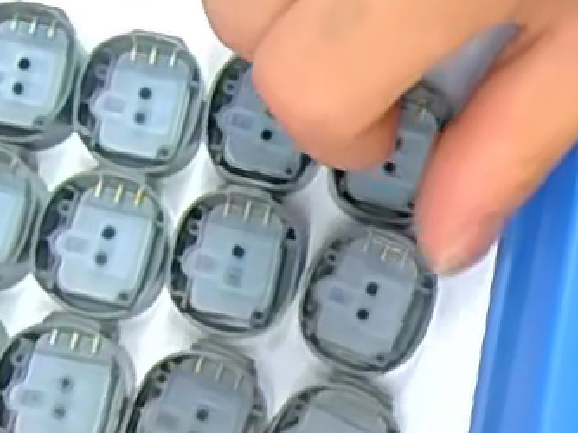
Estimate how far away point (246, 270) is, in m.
0.209
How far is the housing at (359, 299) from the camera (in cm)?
21.2
